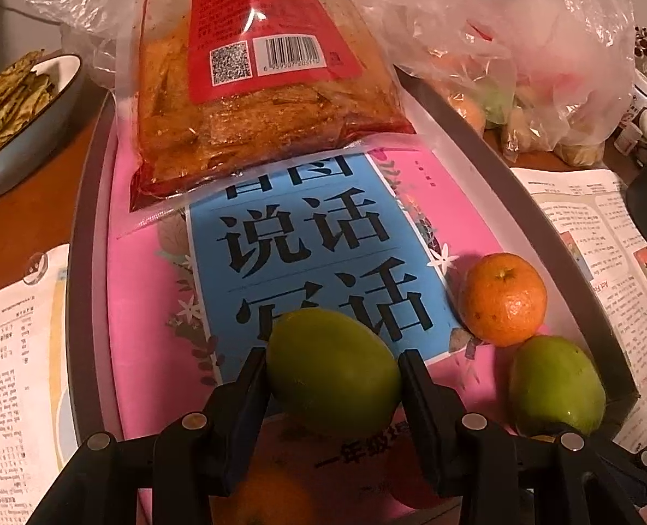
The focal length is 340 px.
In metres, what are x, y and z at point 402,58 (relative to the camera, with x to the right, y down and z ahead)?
(0.055, -0.148, 0.206)

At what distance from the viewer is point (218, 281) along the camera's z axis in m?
0.15

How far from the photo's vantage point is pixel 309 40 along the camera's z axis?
151 millimetres

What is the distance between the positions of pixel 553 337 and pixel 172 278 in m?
0.17

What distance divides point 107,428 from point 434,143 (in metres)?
0.25

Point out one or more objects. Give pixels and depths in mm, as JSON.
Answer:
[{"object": "pink tray", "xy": [149, 289], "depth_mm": 143}, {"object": "gripped smooth green oval fruit", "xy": [333, 371], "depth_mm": 93}]

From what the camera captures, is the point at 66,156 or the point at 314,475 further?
the point at 66,156

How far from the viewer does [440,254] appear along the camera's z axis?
16.8 cm

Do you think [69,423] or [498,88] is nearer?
[69,423]

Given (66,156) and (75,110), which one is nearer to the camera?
(66,156)

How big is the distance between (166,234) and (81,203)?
1.95 inches

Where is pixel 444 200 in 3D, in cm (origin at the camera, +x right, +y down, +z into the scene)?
(7.2, -3.7, 19.0)

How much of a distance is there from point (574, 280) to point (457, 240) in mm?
70

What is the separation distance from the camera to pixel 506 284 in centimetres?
12.2

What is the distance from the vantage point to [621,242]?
0.692 feet

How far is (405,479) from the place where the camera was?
9.1 centimetres

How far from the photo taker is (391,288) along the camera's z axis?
0.15 metres

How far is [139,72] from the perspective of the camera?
155 mm
